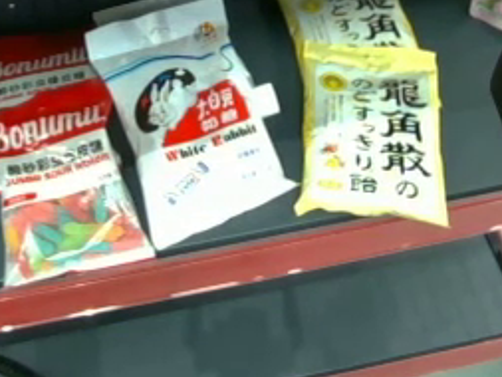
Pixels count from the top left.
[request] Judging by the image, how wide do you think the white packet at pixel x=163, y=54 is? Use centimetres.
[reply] Roughly 12.1 cm.
